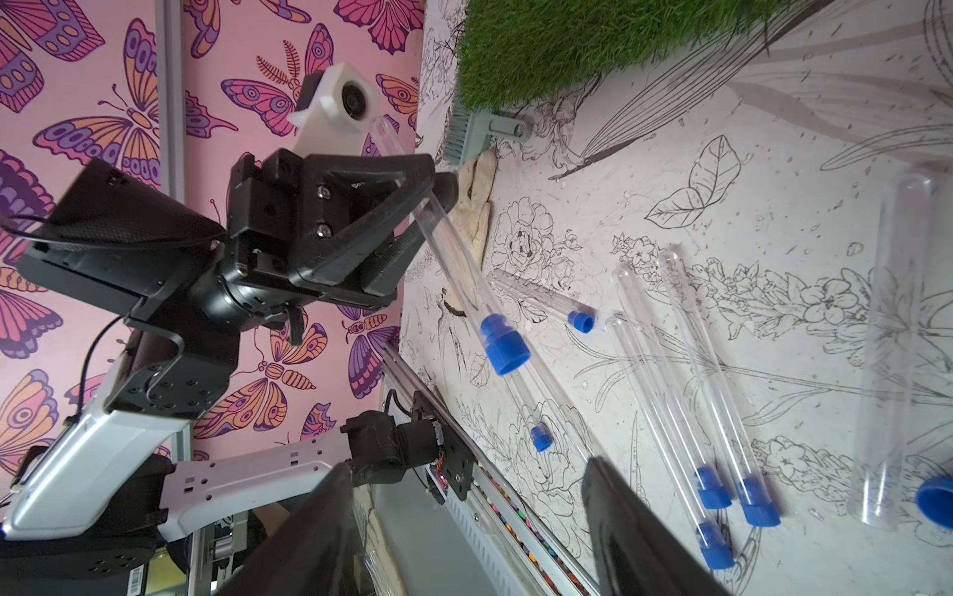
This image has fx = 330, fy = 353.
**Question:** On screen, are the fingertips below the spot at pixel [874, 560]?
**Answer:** Nope.

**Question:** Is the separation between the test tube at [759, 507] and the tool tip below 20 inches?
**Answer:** Yep

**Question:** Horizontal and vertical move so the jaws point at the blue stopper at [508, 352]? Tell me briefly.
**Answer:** That's 0.6 inches to the right and 0.5 inches up.

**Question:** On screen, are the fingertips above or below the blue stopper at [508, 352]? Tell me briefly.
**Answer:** In the picture, the fingertips are below the blue stopper at [508, 352].

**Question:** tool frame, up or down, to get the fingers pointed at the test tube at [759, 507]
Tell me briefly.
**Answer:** Shift down.

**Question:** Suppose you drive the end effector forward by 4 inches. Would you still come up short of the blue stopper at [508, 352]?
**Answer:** Nope

